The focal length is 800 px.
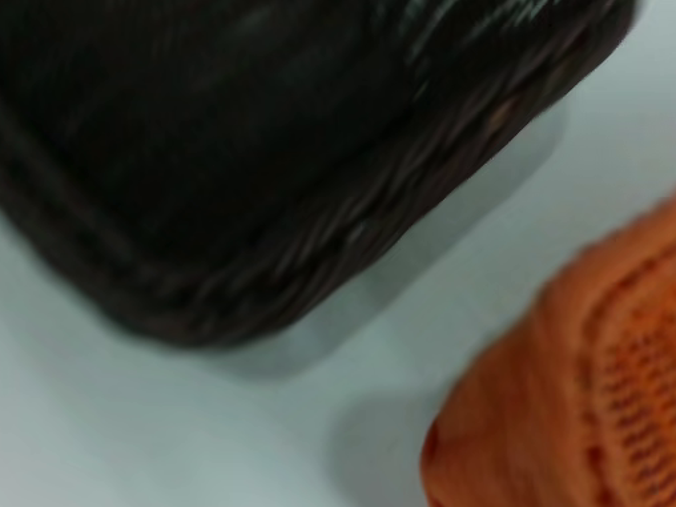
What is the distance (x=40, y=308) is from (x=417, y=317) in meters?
0.130

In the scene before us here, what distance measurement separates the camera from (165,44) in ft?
0.944

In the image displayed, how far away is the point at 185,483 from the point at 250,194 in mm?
97

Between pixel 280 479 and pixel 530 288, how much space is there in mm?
124

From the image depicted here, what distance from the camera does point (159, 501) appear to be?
0.836 ft

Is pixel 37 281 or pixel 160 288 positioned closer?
pixel 160 288

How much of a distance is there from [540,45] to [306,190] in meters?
0.098

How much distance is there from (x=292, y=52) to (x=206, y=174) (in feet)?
0.197

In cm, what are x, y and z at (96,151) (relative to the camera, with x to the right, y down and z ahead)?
(-7.9, -3.4, 27.0)

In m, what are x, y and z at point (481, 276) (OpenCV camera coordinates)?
(0.056, 0.009, 0.314)

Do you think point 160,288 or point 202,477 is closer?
point 160,288

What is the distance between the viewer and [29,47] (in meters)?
0.275

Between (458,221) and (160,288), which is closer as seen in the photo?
(160,288)

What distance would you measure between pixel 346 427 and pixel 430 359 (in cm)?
4.1

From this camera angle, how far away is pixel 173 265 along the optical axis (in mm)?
176

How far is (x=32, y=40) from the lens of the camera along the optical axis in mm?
276

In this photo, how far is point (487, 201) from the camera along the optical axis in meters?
0.325

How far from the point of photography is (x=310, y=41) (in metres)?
0.305

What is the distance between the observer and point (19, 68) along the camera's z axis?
27.2 cm

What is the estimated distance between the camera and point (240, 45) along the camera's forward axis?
0.296 metres

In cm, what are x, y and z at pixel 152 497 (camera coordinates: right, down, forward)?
(-5.8, 7.6, 25.5)
